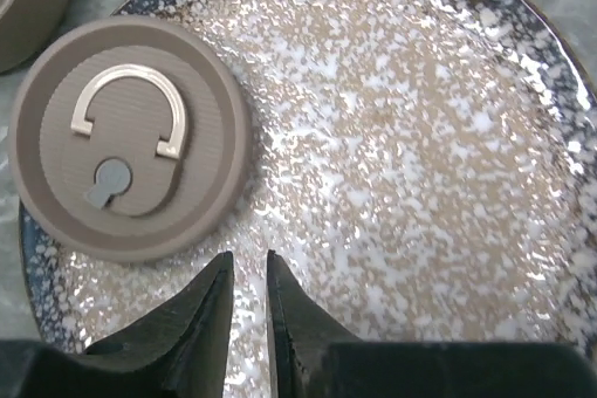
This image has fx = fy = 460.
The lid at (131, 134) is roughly 4.5 inches across.
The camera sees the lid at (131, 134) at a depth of 8.4 inches.
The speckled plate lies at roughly 8.1 inches from the camera.
